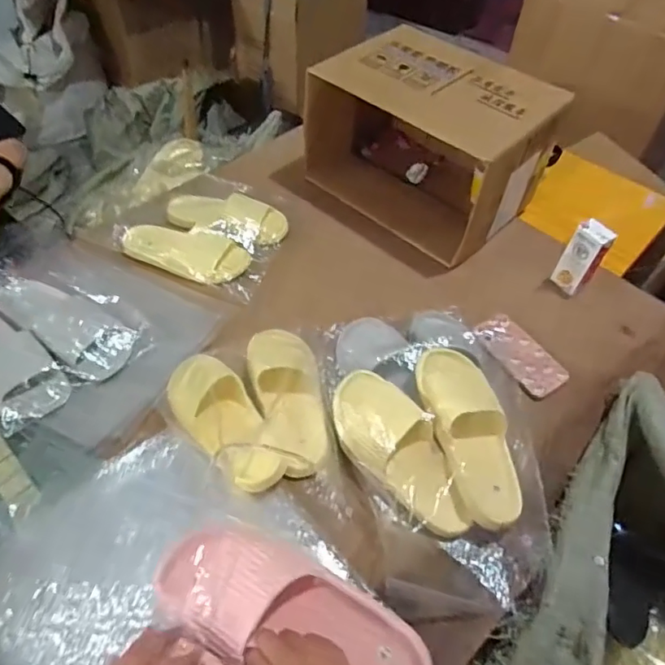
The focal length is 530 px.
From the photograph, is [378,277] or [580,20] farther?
[580,20]

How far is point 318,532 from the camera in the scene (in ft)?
2.328

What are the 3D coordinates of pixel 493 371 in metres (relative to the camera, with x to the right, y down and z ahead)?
(0.239, 0.058, 0.781)

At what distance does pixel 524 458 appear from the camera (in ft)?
2.280

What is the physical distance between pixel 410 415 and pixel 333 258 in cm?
54.5

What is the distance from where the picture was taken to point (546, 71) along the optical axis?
5.742 ft

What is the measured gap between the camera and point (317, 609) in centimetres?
47.3

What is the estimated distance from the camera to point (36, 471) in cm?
70.9

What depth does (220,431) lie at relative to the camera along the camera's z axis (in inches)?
28.98

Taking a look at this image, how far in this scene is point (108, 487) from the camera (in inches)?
27.47

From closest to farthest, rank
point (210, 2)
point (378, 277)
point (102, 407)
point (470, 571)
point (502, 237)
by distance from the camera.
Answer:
1. point (470, 571)
2. point (102, 407)
3. point (502, 237)
4. point (378, 277)
5. point (210, 2)

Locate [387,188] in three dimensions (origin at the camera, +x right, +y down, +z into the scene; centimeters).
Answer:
(11.5, -30.2, 110.3)

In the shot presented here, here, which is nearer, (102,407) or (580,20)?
(102,407)

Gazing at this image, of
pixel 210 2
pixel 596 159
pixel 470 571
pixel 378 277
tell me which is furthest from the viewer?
pixel 210 2

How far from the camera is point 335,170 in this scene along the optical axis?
43.82 inches

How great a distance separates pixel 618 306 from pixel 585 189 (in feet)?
1.092

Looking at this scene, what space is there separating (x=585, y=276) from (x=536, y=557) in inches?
18.54

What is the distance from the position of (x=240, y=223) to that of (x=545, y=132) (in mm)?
543

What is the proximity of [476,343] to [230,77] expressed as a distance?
1.749 metres

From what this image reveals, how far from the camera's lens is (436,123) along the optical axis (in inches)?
33.04

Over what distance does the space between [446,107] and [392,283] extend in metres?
0.409

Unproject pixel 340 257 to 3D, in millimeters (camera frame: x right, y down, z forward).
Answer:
(17, -165, 1155)

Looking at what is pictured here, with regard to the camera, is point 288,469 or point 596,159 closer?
point 288,469
